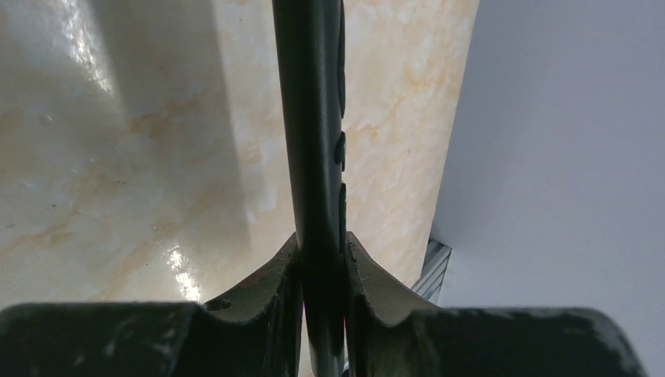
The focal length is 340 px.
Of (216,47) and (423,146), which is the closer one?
(216,47)

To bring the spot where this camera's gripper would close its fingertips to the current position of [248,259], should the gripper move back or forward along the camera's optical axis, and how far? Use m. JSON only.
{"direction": "forward", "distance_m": 0.028}

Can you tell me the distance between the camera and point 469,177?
0.40 m

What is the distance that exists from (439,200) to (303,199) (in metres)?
0.39

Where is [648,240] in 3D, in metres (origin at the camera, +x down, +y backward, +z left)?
(0.044, -0.299, -0.282)

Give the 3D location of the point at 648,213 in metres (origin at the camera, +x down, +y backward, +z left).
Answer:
(0.019, -0.290, -0.273)

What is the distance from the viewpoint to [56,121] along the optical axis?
0.09 meters

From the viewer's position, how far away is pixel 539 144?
1.069ft

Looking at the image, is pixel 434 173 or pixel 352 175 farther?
pixel 434 173

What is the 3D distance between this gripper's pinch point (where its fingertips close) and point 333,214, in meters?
0.06

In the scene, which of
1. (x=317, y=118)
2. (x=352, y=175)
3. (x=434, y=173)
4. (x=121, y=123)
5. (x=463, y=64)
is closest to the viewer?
(x=317, y=118)

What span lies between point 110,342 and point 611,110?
1.178 feet

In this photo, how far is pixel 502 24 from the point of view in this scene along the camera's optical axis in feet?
0.98

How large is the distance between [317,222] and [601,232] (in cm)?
35.1

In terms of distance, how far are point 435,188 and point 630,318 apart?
0.24m

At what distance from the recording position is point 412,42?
0.687ft

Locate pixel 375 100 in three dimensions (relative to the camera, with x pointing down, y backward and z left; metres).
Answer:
(-0.054, -0.204, -0.026)

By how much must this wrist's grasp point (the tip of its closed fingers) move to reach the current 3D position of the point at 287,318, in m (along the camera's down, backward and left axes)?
(0.016, 0.052, 0.009)

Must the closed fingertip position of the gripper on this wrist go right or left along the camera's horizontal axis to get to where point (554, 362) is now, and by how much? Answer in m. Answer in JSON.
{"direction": "right", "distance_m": 0.024}

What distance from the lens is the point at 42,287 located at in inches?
4.26

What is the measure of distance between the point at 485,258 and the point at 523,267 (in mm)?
45

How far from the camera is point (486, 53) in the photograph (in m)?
0.32

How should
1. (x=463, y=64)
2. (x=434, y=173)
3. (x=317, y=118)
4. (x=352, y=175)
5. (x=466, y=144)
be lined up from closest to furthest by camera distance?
(x=317, y=118), (x=352, y=175), (x=463, y=64), (x=434, y=173), (x=466, y=144)

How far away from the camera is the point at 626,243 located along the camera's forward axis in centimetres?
31.3

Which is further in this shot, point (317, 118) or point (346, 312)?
point (346, 312)

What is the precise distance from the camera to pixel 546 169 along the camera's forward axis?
1.089ft

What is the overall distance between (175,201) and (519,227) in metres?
0.37
